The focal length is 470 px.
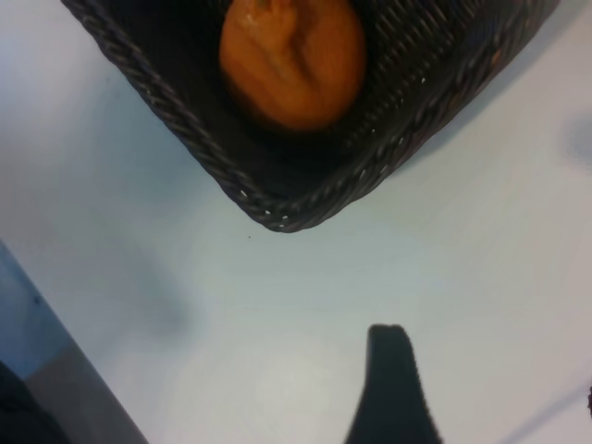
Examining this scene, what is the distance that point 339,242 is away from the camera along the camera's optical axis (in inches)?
13.69

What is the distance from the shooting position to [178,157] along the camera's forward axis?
14.93 inches

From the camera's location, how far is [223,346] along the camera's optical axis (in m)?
0.364

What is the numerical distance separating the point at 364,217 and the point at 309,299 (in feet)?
0.239

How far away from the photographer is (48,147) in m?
0.406

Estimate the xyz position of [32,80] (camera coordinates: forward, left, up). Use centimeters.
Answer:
(41.0, 22.7, 11.3)

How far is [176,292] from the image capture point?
0.375 meters

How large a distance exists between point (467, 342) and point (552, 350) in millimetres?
52

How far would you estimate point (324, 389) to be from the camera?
1.126 ft

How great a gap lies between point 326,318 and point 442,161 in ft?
0.460

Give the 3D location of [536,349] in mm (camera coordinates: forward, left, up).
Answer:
(315, -156, -90)

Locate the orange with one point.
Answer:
(290,61)

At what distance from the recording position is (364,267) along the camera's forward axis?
0.344 m

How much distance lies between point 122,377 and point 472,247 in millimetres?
283

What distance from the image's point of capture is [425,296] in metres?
0.333
